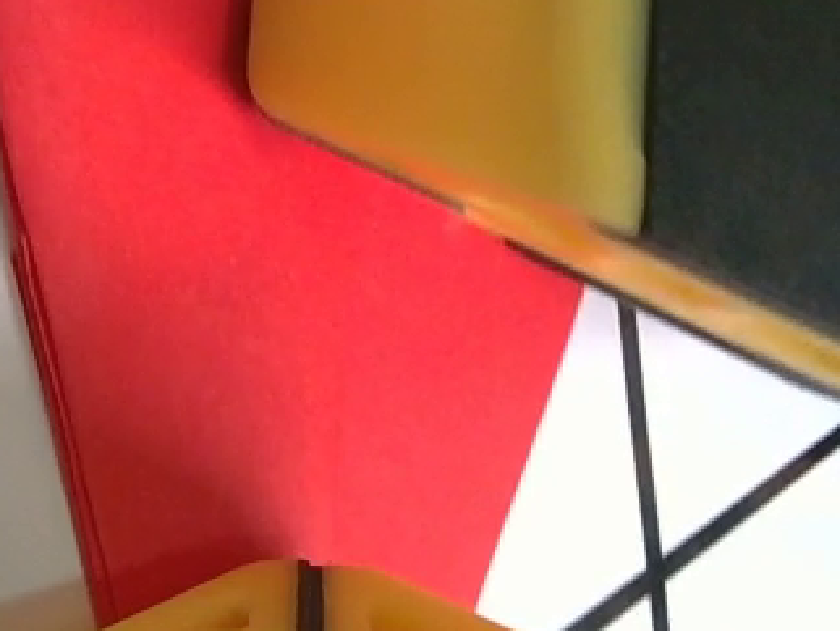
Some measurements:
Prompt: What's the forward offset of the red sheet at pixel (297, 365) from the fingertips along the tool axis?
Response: Close to 0.016 m.

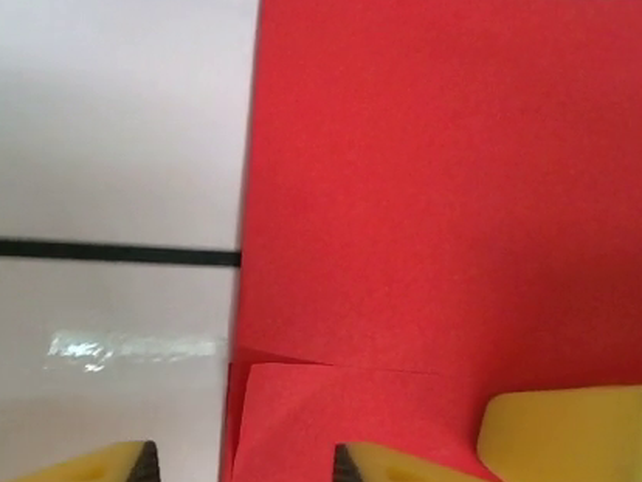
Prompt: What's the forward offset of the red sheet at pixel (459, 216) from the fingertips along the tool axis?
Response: Close to 0.081 m.

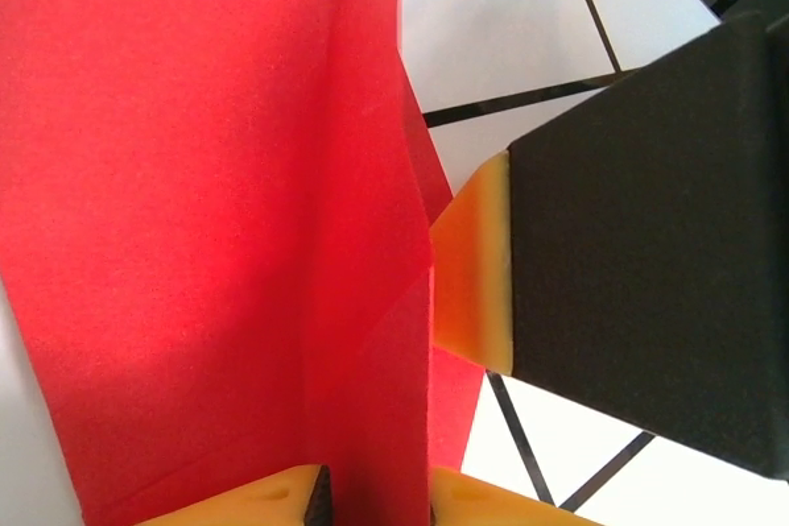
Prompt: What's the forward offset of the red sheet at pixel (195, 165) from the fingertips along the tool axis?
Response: Close to 0.030 m.

